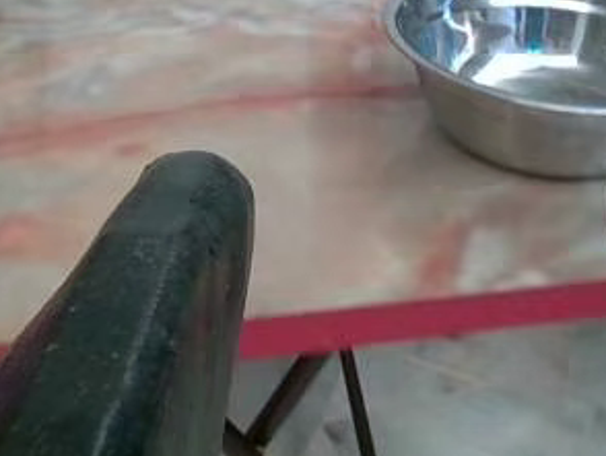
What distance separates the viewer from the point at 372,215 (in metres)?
0.304

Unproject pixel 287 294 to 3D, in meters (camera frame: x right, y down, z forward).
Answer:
(-0.005, 0.021, 0.271)

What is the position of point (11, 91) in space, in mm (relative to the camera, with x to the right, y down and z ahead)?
(-129, -61, 380)

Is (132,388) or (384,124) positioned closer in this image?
(132,388)

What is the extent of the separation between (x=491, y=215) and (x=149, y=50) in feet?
0.653

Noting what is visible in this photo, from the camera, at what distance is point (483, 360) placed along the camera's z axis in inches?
48.92

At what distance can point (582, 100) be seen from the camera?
1.153 ft

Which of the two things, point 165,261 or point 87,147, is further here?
point 87,147

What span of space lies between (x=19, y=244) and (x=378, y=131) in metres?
0.146

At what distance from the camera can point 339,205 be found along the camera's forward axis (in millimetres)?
309

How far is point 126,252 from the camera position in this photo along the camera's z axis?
78 millimetres

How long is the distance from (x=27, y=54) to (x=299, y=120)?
0.488ft

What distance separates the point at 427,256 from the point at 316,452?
880mm

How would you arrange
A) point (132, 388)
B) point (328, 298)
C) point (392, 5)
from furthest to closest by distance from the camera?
point (392, 5)
point (328, 298)
point (132, 388)

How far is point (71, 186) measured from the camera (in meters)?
0.319

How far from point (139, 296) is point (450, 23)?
316 millimetres

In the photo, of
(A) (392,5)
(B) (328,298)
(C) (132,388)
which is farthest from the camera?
(A) (392,5)

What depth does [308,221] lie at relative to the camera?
30.2 centimetres

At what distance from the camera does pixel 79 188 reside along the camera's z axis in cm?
31.8

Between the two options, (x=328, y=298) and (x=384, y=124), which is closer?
(x=328, y=298)

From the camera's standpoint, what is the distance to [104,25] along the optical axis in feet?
1.443

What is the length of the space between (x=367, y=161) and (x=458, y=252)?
0.063 metres

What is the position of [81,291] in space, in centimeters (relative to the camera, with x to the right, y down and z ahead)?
(-1.8, 0.5, 7.3)
